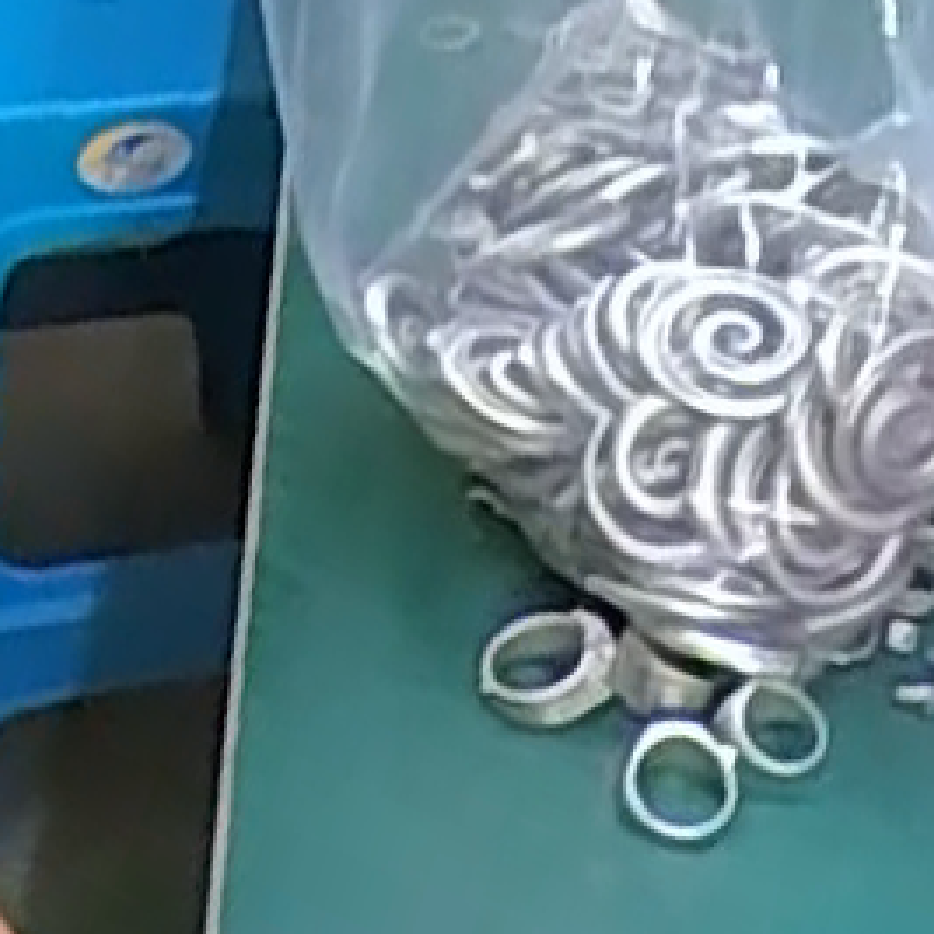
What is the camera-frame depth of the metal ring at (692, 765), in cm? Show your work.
Edges: (677, 717), (677, 848)
Actual size across the line of sight: about 2.7 cm
Size in the image = 848 - 717 = 131 px
Focal length: about 2270 px
Depth = focal length * actual size / size in the image = 2270 * 2.7 / 131 = 46.8 cm
